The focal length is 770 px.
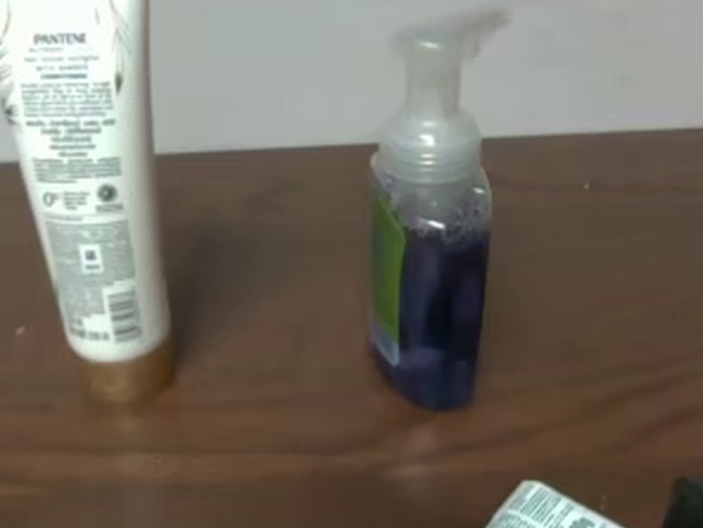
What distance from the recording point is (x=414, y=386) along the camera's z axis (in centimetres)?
35.6

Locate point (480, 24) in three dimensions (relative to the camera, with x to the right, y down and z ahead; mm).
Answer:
(95, -178, 581)

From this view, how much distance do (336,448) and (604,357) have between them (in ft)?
0.484

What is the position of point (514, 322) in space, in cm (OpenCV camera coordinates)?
(8.5, 3.1, 42.0)

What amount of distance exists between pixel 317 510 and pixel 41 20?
0.217 meters

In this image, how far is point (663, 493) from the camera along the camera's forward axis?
321mm

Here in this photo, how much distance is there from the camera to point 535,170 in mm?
582

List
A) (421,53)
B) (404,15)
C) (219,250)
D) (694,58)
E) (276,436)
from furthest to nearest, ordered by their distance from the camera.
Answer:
1. (694,58)
2. (404,15)
3. (219,250)
4. (276,436)
5. (421,53)

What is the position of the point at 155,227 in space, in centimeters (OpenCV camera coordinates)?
(-8.6, -1.6, 33.1)

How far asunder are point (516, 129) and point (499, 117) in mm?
19

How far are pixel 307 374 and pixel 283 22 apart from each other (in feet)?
0.969

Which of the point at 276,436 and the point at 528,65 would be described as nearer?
the point at 276,436

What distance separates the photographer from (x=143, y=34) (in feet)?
0.948

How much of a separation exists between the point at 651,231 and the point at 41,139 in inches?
14.74

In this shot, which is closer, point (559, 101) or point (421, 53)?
point (421, 53)

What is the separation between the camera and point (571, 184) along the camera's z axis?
563 millimetres

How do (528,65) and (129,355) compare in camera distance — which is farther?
(528,65)

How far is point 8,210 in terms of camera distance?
523mm

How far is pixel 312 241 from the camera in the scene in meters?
0.491

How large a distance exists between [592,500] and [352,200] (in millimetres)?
277

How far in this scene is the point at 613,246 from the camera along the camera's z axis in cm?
48.8

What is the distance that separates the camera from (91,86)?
288 mm

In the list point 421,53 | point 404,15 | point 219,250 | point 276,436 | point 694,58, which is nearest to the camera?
point 421,53
